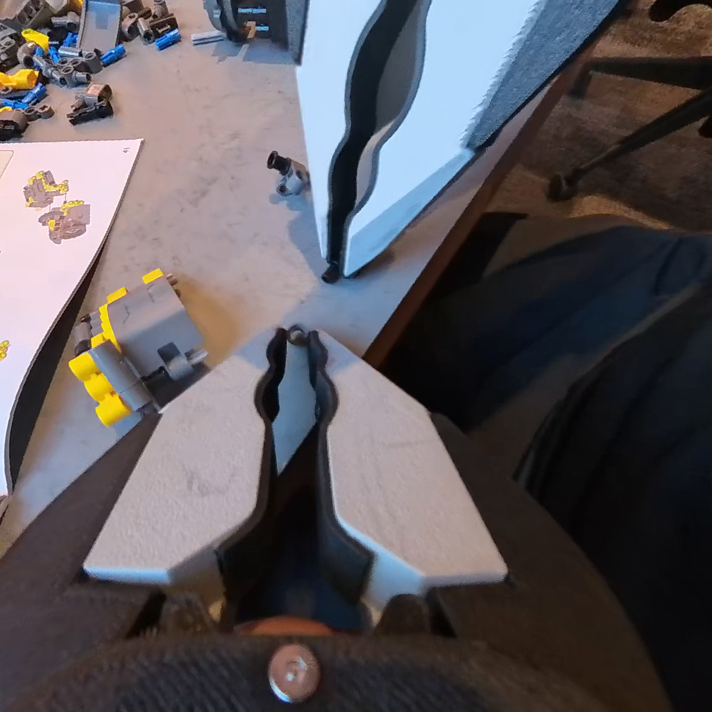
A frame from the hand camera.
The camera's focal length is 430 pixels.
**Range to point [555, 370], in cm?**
26.6 cm.

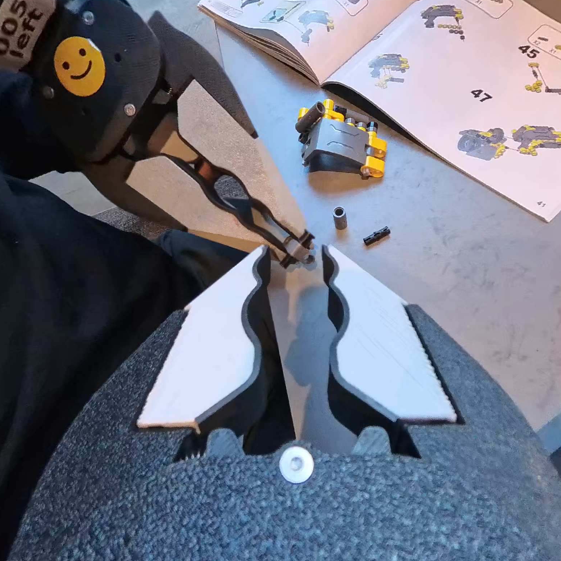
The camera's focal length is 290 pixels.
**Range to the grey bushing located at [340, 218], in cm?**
17.0 cm.

